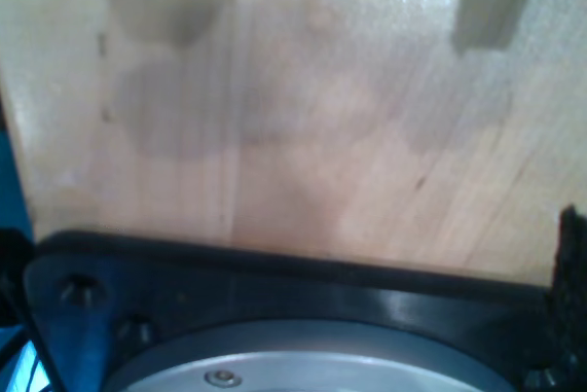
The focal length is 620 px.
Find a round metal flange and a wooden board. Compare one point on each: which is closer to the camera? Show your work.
Round metal flange: at (377, 376), depth: about 13.7 cm
Wooden board: at (364, 106), depth: about 10.7 cm
Comparison: 10.7 < 13.7
Closer to the camera: wooden board
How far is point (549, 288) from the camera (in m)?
0.135
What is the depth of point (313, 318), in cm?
14.0
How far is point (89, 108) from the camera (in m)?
0.111
